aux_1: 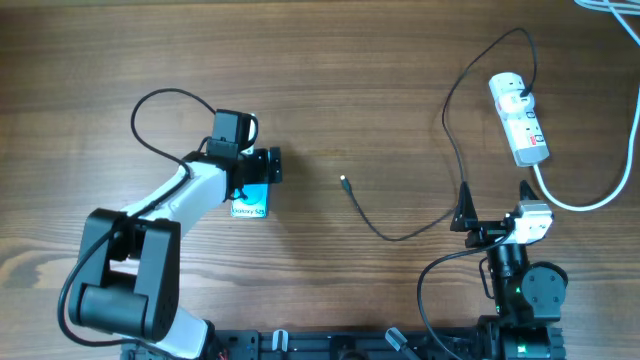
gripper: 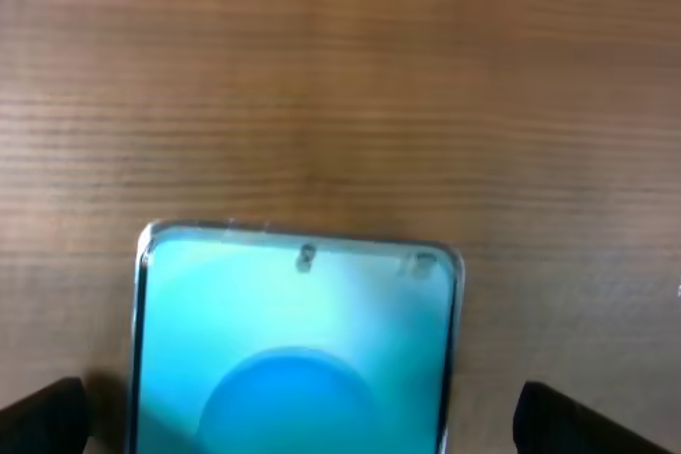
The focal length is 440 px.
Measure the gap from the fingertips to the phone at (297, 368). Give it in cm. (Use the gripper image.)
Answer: 0.8 cm.
